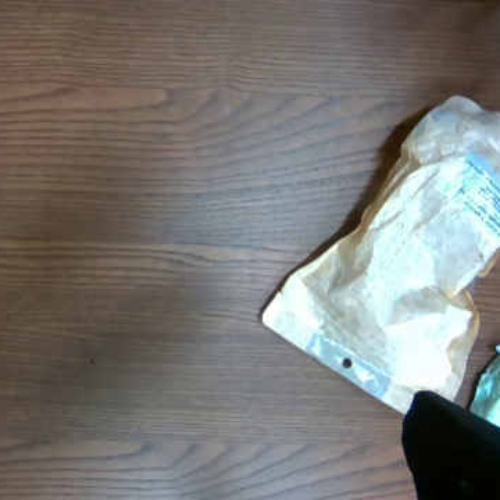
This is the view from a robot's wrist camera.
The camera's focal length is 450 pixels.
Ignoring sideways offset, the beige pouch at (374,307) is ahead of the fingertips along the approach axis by 8 inches.
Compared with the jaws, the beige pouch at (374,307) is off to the right.
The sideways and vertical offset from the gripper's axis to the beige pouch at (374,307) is 5 inches to the right and 4 inches down.
